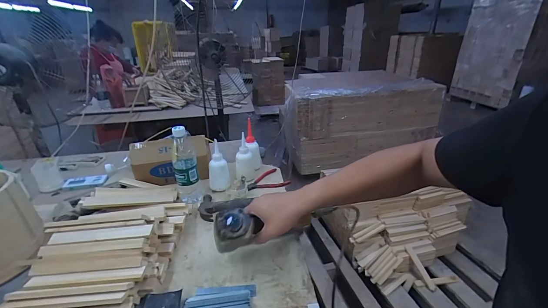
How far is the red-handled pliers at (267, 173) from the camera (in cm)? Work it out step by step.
Edges: (247, 187), (290, 181)
True size across the view ≈ 14.5 cm
Size in pixels = √((290 − 247)² + (187 − 181)²) = 43 px
Focal length ≈ 270 px
Distance = focal length × true size / size in pixels = 270 × 14.5 / 43 = 91.0 cm
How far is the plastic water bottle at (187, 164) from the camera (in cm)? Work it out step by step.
Edges: (178, 125), (192, 203)
True size across the view ≈ 22.4 cm
Size in pixels = √((192 − 178)² + (203 − 125)²) = 79 px
Distance = focal length × true size / size in pixels = 270 × 22.4 / 79 = 76.6 cm
